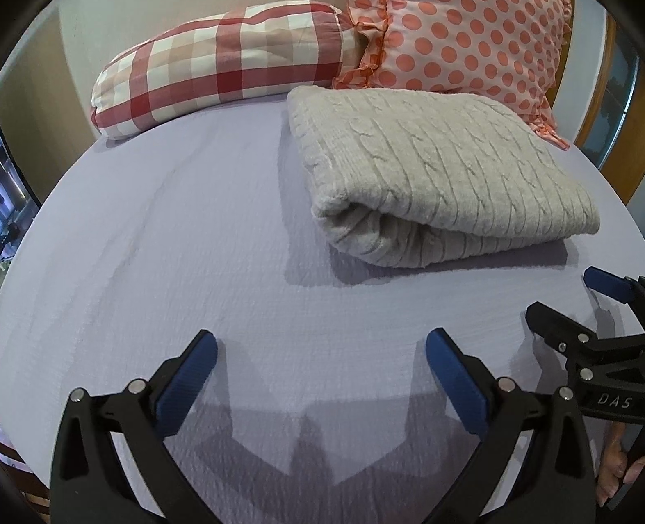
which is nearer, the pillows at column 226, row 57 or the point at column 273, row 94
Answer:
pillows at column 226, row 57
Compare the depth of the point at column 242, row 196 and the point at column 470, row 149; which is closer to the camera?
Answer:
point at column 470, row 149
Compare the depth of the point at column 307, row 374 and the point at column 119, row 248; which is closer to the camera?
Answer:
point at column 307, row 374
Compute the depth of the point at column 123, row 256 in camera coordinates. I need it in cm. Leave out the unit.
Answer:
14.4
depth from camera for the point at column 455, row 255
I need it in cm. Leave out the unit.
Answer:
13.1
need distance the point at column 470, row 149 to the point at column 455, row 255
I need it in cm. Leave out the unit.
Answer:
6.6
